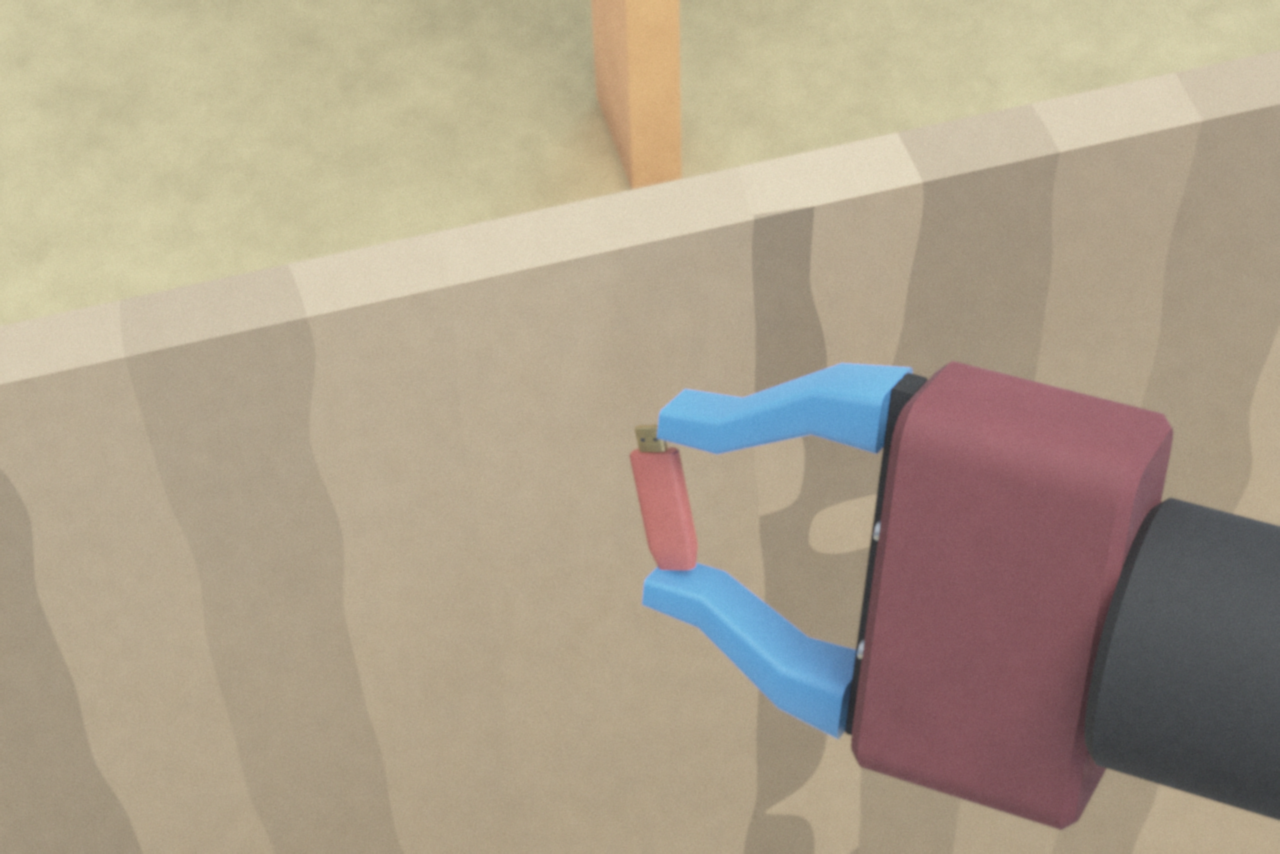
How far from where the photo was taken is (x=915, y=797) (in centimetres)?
95.7

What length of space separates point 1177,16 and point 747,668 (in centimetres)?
165.6

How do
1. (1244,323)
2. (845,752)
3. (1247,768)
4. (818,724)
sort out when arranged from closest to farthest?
(1247,768)
(818,724)
(1244,323)
(845,752)

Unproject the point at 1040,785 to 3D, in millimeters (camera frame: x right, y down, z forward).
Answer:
(99, 88, 616)

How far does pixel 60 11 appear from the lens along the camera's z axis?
2231 mm

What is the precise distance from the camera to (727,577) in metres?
0.666

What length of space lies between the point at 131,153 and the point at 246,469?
4.843ft

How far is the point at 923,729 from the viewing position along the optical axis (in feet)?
2.048

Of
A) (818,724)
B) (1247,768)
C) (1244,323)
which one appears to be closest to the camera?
(1247,768)

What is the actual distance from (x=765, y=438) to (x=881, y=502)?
0.033 metres

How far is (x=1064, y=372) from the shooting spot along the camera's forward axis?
2.523 feet

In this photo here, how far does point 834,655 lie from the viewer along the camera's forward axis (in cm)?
65.8

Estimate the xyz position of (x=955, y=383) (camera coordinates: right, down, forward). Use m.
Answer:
(0.077, -0.011, 0.611)

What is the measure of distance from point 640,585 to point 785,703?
0.489ft

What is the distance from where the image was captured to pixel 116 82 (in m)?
2.173

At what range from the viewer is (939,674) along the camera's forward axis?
61.6cm

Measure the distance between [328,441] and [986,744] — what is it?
205 mm

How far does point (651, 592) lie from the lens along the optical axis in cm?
66.0

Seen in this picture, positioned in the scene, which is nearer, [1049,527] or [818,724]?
[1049,527]

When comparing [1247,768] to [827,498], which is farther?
[827,498]

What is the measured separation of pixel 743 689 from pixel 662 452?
22.8cm

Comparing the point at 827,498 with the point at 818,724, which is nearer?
the point at 818,724

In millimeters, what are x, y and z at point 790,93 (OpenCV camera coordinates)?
(129, -286, 2145)
